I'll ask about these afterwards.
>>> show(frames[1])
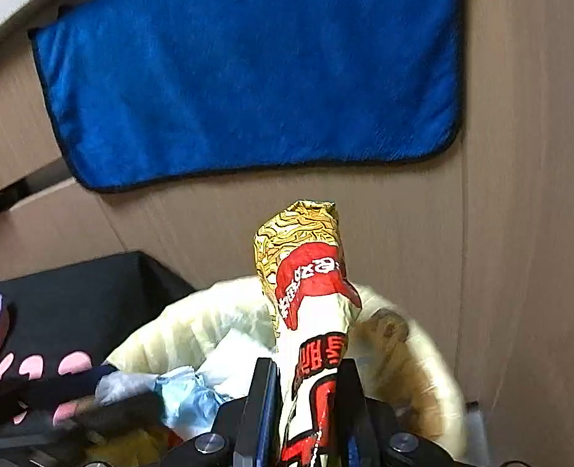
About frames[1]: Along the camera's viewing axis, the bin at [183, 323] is 0.253 m out.
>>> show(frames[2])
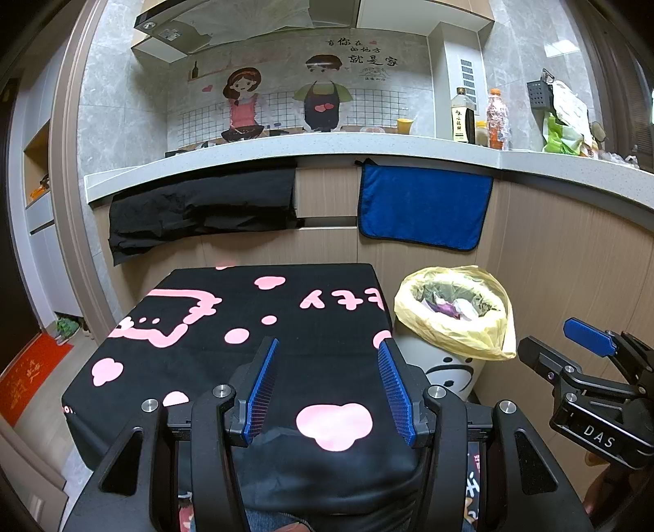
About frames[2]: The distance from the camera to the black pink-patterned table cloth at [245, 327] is 0.424 m.
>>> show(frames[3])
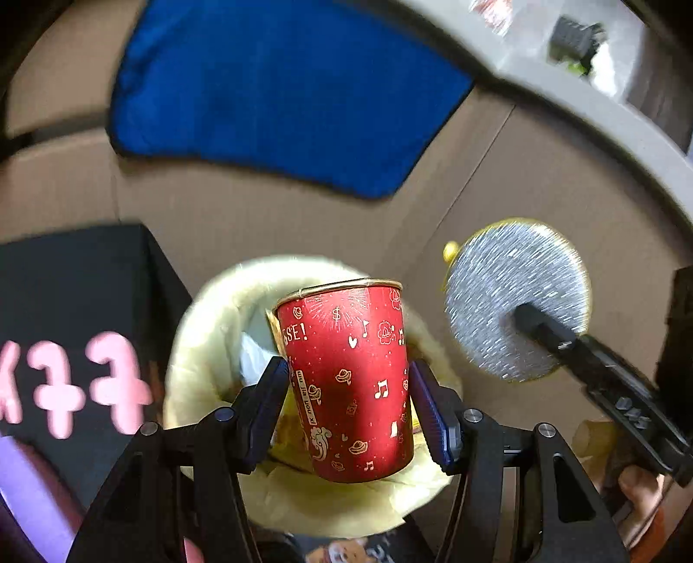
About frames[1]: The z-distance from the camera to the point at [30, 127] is 0.318 m.
